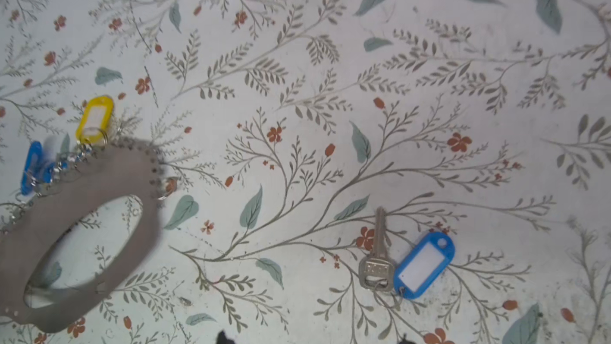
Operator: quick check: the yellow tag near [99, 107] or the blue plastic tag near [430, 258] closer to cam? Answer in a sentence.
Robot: Of the yellow tag near [99, 107] and the blue plastic tag near [430, 258], the shallower in depth is the blue plastic tag.
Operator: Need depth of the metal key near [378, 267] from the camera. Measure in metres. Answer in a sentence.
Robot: The distance between the lens and the metal key near [378, 267] is 0.197 m.
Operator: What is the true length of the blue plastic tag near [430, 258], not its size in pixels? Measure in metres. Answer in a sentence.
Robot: The length of the blue plastic tag near [430, 258] is about 0.048 m.
